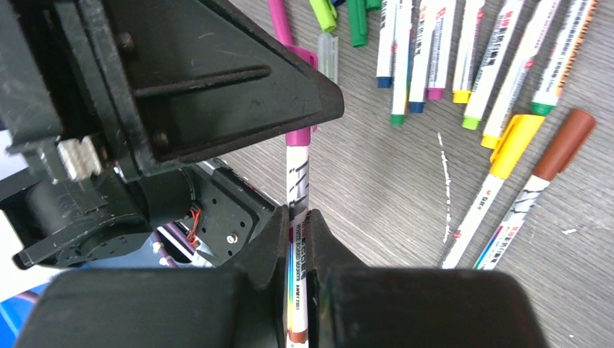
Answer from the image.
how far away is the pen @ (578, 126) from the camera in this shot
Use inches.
6.7

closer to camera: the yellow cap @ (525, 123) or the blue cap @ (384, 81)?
yellow cap

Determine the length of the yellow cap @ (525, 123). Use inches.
1.6

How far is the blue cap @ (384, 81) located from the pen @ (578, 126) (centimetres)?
11.2

